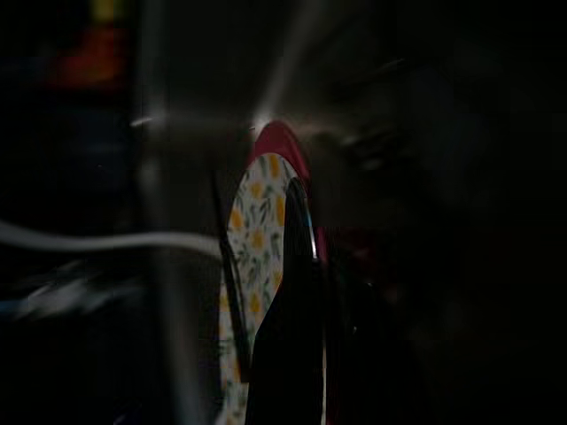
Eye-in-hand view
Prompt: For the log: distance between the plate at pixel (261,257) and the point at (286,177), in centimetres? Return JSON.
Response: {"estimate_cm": 5.6}

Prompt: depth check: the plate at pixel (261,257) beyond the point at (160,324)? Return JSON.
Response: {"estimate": false}

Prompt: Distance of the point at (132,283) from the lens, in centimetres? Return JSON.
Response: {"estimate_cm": 39.8}

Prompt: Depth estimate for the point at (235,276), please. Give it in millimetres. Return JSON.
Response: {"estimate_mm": 228}

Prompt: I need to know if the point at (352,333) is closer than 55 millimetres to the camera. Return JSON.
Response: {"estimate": false}

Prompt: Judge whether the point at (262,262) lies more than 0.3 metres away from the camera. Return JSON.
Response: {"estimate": false}

